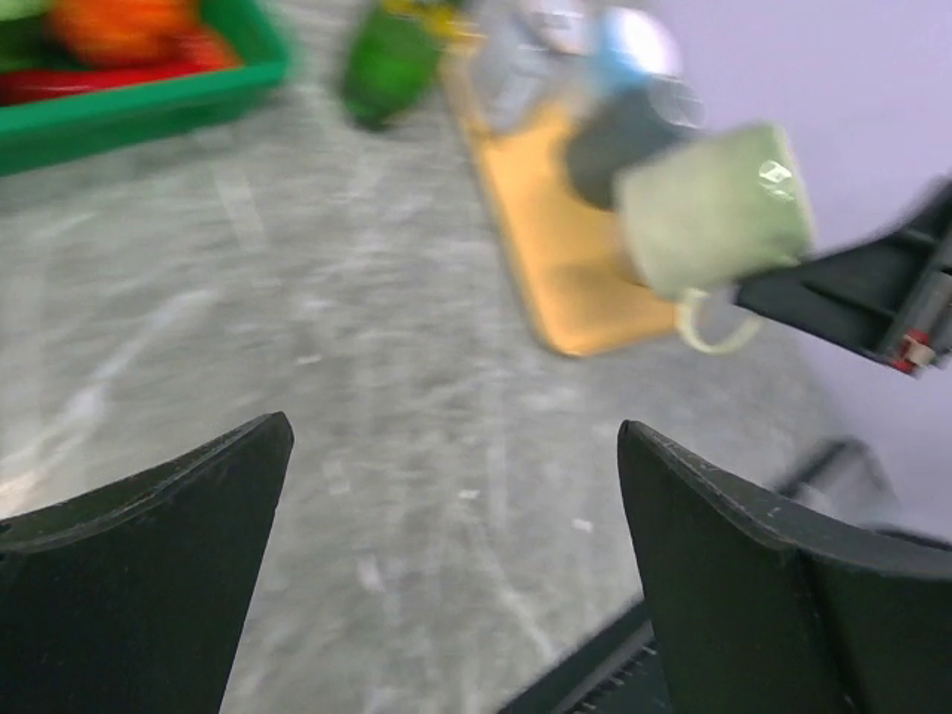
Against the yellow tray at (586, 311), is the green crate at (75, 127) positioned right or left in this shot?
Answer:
left
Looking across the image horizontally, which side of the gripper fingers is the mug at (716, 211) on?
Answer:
right
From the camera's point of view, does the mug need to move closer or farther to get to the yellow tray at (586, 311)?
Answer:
farther
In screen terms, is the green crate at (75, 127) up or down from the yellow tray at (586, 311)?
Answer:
up
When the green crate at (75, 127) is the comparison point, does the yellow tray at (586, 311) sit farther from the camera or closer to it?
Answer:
farther
